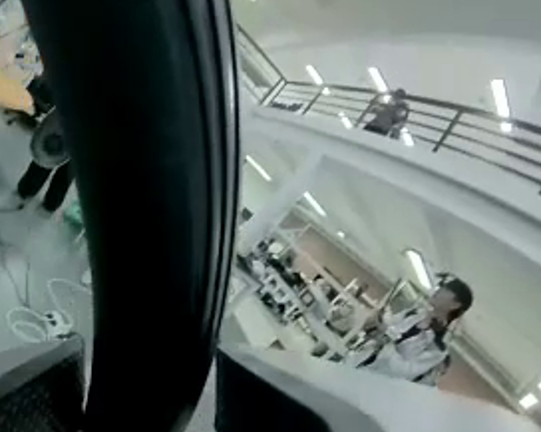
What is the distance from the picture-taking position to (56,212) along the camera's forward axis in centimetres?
213.4

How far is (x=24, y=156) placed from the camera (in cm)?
232.7

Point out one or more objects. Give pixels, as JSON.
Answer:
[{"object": "thinner hose", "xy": [136, 78]}]

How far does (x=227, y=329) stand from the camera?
3535 mm

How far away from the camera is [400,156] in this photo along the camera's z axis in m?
3.614

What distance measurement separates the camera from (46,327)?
1176 mm

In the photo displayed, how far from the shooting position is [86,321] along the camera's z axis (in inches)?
59.20
